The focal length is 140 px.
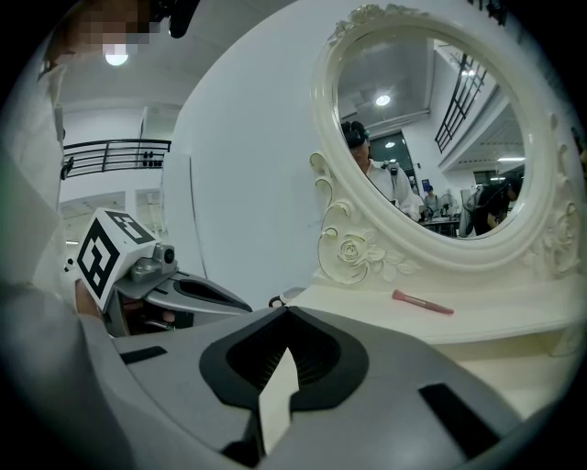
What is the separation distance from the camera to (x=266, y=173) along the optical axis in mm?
452

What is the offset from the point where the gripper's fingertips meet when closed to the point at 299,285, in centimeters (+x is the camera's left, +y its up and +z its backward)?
(-3.2, -10.1, -33.1)

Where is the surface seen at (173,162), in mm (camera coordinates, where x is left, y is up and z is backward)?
(1045, 672, -920)

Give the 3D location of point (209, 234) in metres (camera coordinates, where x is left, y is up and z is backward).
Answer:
(0.569, 0.028, -0.882)

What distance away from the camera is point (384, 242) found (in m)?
0.24

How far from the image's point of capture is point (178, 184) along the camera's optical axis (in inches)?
37.68

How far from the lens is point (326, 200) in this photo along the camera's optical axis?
0.30 metres

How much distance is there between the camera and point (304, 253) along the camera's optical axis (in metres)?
0.41

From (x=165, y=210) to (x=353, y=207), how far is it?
1.32m

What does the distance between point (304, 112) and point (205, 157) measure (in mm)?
809

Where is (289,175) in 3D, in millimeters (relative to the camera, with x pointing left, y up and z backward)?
(7, 189, -395)

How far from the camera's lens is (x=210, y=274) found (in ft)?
3.35

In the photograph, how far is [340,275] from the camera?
1.020ft

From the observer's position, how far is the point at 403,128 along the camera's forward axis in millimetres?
215

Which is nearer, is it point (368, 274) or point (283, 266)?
point (368, 274)

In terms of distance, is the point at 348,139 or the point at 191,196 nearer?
the point at 348,139

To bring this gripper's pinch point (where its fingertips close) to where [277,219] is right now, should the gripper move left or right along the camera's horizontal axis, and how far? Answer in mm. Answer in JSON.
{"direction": "left", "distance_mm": 40}

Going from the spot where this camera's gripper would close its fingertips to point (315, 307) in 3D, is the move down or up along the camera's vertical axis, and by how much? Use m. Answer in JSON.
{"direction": "down", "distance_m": 0.087}

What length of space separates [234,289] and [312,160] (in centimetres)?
78.3

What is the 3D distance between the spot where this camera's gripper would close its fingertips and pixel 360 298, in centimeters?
22.3

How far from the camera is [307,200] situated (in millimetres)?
373

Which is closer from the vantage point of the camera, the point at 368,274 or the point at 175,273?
the point at 175,273

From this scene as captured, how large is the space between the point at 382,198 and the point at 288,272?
0.35 m

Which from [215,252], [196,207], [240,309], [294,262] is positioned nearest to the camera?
[240,309]

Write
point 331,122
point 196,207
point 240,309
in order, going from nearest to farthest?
1. point 240,309
2. point 331,122
3. point 196,207

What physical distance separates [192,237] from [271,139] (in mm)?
1056

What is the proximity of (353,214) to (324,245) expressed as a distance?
0.325 feet
